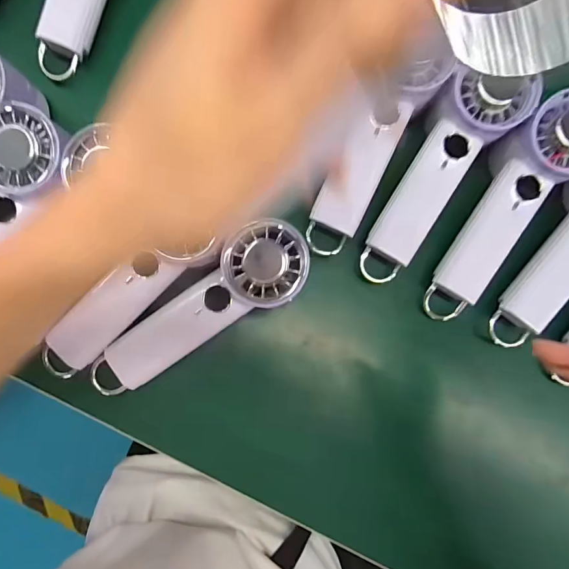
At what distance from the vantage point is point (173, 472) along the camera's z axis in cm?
39.7

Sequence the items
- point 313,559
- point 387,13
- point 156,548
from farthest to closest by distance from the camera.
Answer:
1. point 313,559
2. point 156,548
3. point 387,13

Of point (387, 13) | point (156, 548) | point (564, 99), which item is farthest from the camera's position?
point (564, 99)

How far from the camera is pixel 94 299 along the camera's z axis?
274 millimetres

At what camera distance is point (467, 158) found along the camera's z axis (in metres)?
0.325

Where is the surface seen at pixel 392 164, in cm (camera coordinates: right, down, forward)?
(8.8, -9.8, 33.6)

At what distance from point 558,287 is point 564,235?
0.044 m

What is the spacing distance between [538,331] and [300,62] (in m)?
0.321

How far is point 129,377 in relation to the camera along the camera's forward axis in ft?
0.941

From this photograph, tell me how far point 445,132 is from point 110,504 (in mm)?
477

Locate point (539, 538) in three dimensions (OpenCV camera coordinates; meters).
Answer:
(0.217, 0.220, 0.328)

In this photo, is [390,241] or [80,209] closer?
[80,209]

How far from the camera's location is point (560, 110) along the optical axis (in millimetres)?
317

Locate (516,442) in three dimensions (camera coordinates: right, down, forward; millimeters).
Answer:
(204, 143, 345)

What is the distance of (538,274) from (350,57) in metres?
0.312

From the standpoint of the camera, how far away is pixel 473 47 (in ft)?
0.375

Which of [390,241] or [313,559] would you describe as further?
[313,559]

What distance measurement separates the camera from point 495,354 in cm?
34.8

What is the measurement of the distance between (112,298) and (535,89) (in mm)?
353

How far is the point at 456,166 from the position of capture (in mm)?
325

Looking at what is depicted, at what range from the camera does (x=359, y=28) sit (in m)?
0.101

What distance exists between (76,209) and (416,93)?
0.289m

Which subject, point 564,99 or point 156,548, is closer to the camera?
point 156,548
